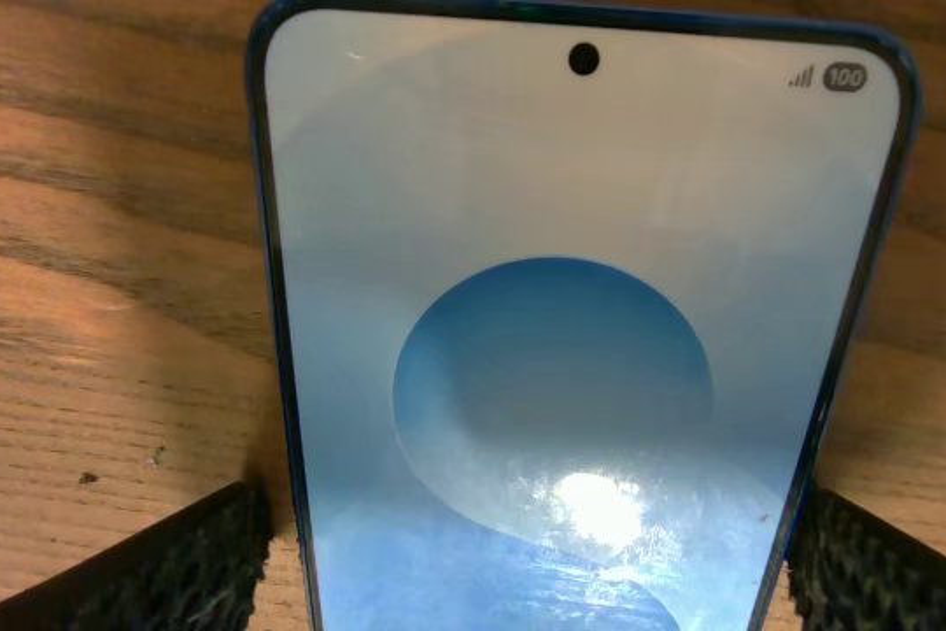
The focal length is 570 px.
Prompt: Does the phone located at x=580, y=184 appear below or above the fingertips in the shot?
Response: above

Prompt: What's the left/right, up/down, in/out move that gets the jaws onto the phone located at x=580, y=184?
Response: 0.007 m right / 0.056 m up / 0.003 m back

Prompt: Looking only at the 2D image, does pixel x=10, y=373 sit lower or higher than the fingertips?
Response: higher

